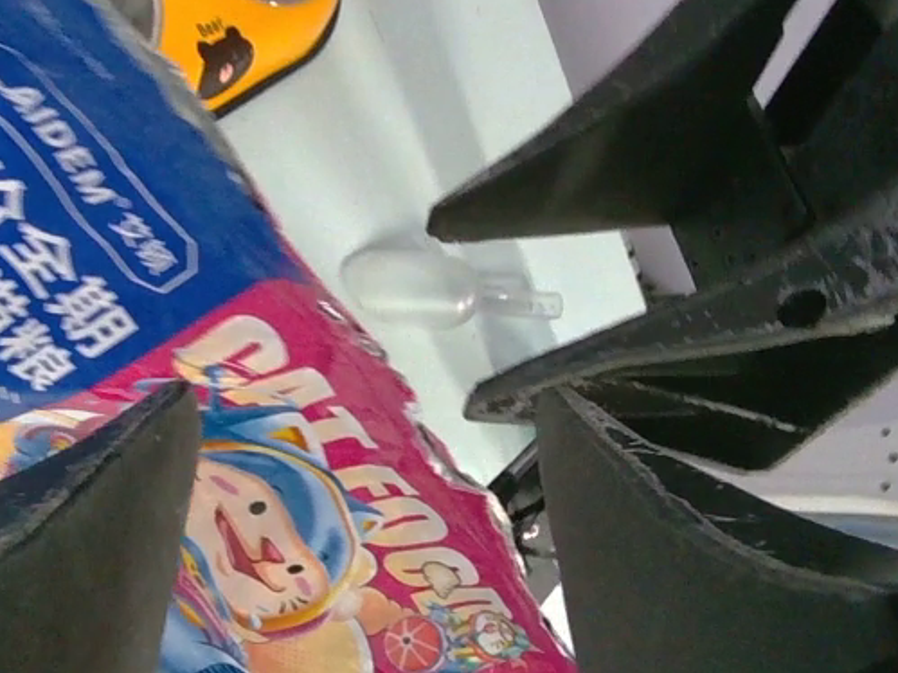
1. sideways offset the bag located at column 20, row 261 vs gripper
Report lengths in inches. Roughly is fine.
4 in to the left
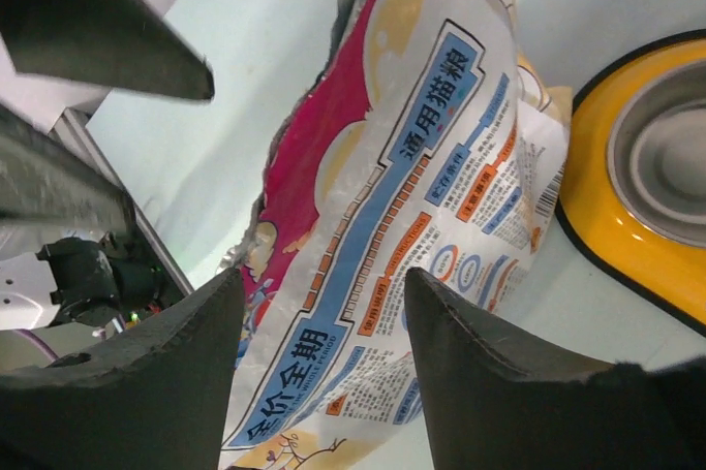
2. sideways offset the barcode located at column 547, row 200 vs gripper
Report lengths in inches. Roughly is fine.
6 in to the right
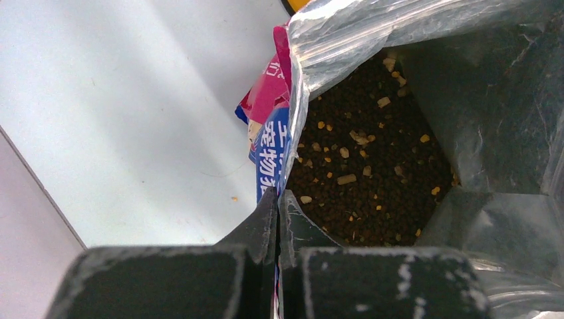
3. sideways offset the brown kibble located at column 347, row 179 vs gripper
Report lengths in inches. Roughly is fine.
3 in to the right
